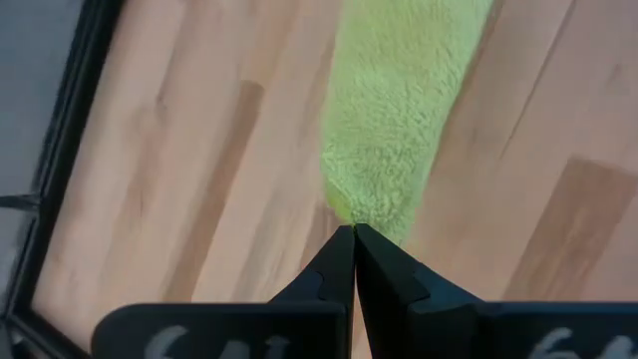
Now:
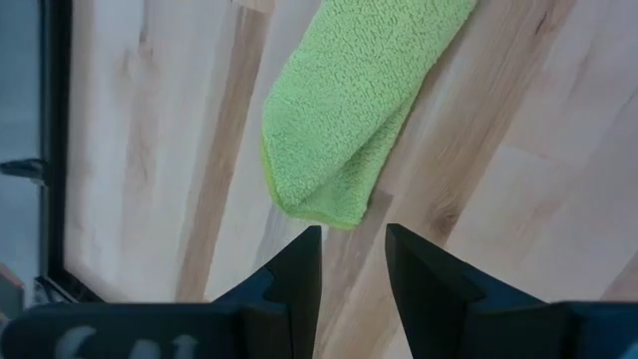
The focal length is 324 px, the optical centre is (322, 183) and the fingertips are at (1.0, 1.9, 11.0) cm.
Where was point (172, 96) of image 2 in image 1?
[179, 143]
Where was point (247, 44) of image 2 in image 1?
[247, 108]
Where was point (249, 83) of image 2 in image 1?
[245, 136]
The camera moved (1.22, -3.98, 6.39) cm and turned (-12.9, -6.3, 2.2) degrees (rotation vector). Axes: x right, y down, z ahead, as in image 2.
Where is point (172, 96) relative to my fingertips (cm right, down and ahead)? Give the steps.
In image 1: (179, 143)
Lens distortion: small
Without the rotation = (179, 143) rotated by (12.9, 6.3, -2.2) degrees = (211, 74)
Parallax in x = 211 - 172 = 39 px
Pixels from centre = 211 - 322 = -111 px
Depth = (focal length * move right - pixels from centre * move ahead) / parallax = (324 * 1.22 - (-111) * 6.39) / 39 = (395.28 - (-709.29)) / 39 = 1104.57 / 39 = 28.3 cm
Right of the camera = (x - centre x) * depth / focal length = (172 - 322) * 28.3 / 324 = -13.1 cm
Down from the camera = (y - centre y) * depth / focal length = (96 - 183) * 28.3 / 324 = -7.6 cm
Offset = (right, down, depth) - fingertips = (-13.1, -7.6, 28.3) - (1.0, 1.9, 11.0) = (-14.1, -9.5, 17.3) cm
Would closing now pinch that exact spot? no
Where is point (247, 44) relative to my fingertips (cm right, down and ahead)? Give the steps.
In image 1: (247, 108)
Lens distortion: small
Without the rotation = (247, 108) rotated by (12.9, 6.3, -2.2) degrees = (275, 30)
Parallax in x = 275 - 247 = 28 px
Pixels from centre = 275 - 322 = -47 px
Depth = (focal length * move right - pixels from centre * move ahead) / parallax = (324 * 1.22 - (-47) * 6.39) / 28 = (395.28 - (-300.33)) / 28 = 695.61 / 28 = 24.8 cm
Right of the camera = (x - centre x) * depth / focal length = (247 - 322) * 24.8 / 324 = -5.7 cm
Down from the camera = (y - centre y) * depth / focal length = (44 - 183) * 24.8 / 324 = -10.6 cm
Offset = (right, down, depth) - fingertips = (-5.7, -10.6, 24.8) - (1.0, 1.9, 11.0) = (-6.7, -12.5, 13.8) cm
Would closing now pinch that exact spot? no
